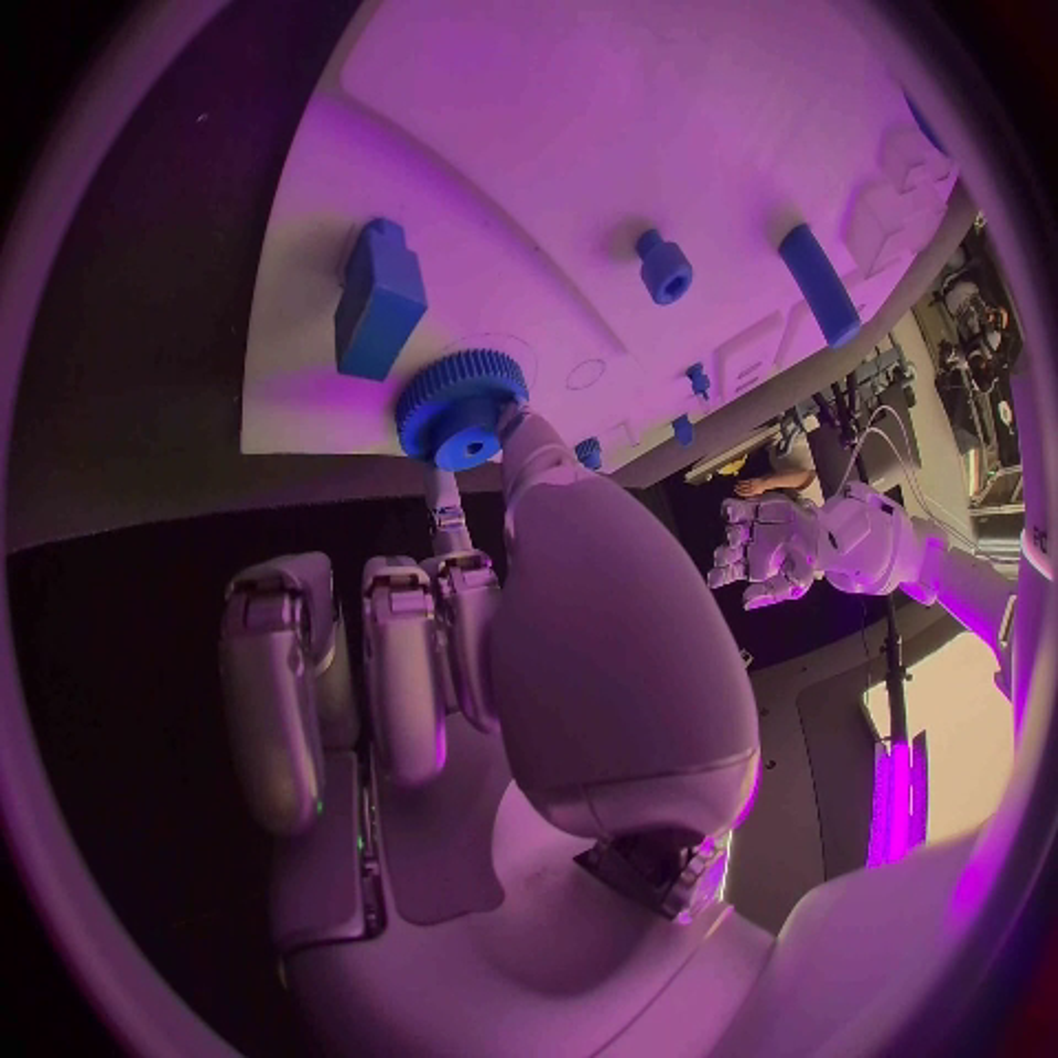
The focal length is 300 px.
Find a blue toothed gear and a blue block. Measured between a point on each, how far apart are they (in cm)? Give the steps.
Blue toothed gear: at (450, 413), depth ~ 11.7 cm
Blue block: at (384, 298), depth ~ 4.7 cm
Gap in the image plane ~ 0.4 cm
Depth gap = 11.7 - 4.7 = 7.0 cm
Distance = sqrt(gap in the image plane**2 + depth gap**2) = sqrt(0.4**2 + 7.0**2) = 7.0 cm
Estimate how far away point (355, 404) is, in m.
0.10
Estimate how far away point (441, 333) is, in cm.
9.2
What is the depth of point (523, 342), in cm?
11.2
